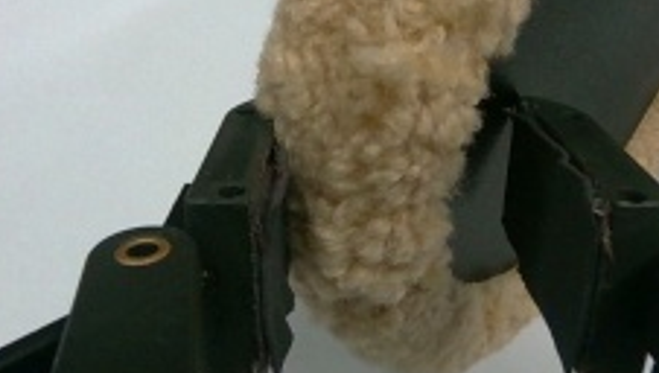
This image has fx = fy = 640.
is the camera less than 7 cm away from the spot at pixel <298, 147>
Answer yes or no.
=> no
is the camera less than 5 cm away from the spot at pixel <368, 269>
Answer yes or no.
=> no
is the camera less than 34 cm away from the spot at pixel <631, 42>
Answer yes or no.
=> yes
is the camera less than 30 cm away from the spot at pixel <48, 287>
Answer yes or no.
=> yes
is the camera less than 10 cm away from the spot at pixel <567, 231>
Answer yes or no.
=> yes
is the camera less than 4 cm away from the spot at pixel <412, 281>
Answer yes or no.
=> no
